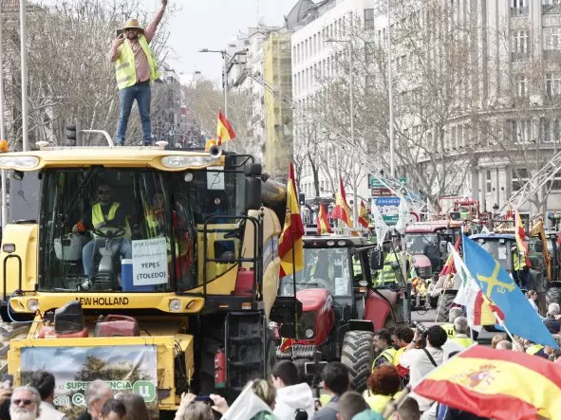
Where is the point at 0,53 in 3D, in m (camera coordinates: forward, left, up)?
(43.27, 7.29, 4.08)

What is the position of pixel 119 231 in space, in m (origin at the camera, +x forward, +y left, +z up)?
(14.78, 1.43, -0.19)

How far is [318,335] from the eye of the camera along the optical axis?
2099 centimetres

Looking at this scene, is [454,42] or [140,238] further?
[454,42]

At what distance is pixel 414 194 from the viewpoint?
58.4 m

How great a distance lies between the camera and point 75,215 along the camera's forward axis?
48.8 ft

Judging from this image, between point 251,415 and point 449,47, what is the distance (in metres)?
59.0

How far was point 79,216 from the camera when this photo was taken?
14860 mm

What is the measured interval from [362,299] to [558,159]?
127 feet

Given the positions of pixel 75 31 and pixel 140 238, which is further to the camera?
pixel 75 31

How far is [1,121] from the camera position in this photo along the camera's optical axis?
41.9 meters

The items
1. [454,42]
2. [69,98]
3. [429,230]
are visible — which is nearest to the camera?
[429,230]

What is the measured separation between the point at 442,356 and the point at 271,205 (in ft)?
14.9

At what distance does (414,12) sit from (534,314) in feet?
185

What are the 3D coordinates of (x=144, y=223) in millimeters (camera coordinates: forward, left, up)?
(14811, 1209, -118)

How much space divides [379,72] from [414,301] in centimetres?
3641

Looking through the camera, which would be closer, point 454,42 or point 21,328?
point 21,328

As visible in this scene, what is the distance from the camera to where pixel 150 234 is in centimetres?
1480

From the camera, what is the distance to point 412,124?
7292 centimetres

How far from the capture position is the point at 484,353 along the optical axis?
9.08 m

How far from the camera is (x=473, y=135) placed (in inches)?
2933

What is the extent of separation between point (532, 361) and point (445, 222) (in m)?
35.3

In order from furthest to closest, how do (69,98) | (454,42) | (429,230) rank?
(454,42) > (69,98) > (429,230)
